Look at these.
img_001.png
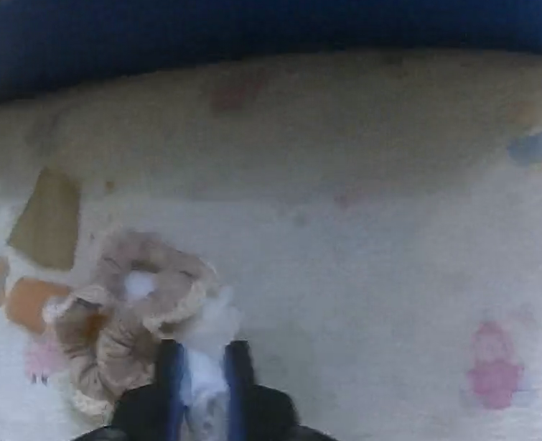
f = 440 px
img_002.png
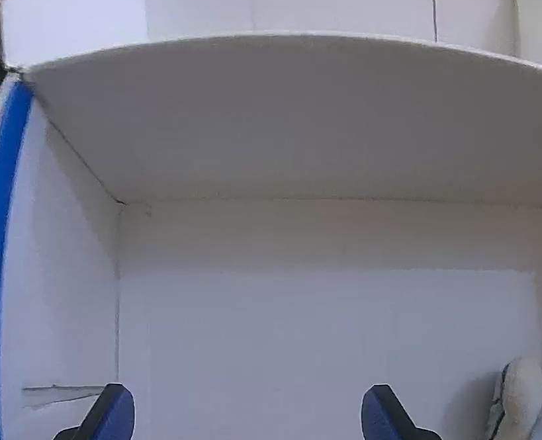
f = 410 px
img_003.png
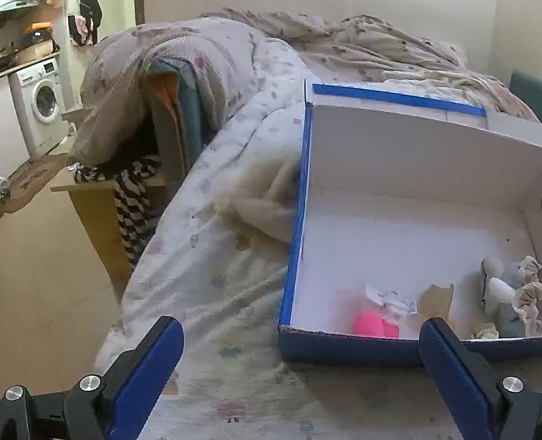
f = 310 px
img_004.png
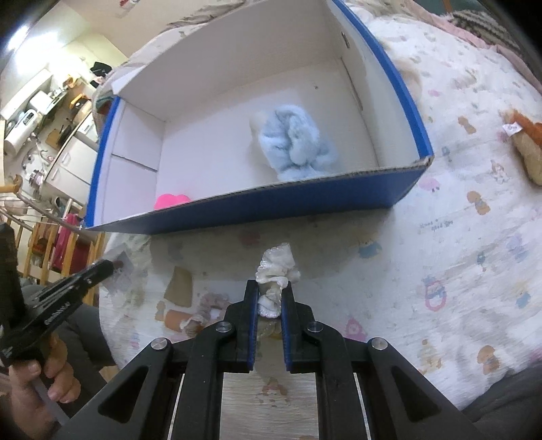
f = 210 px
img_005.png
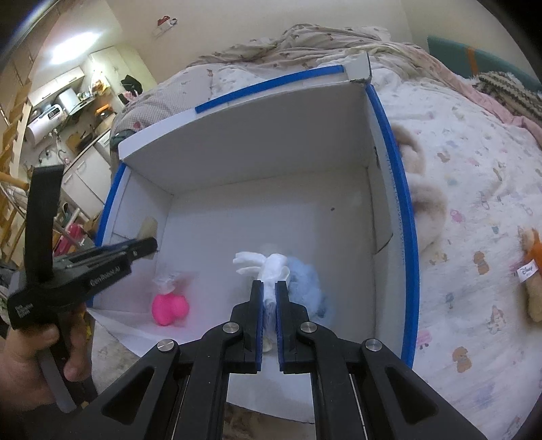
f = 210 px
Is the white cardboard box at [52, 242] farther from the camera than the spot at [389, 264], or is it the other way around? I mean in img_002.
spot at [389, 264]

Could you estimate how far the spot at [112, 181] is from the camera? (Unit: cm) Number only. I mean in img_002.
20.5

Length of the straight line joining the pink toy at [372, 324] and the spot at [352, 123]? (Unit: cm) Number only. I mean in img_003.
20.2

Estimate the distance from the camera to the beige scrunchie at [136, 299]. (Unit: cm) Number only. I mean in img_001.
13.8

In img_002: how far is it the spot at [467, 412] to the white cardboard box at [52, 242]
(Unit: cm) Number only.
22.6

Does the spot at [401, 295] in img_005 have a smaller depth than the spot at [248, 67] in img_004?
yep

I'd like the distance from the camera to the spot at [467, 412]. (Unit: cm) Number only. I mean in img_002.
19.2

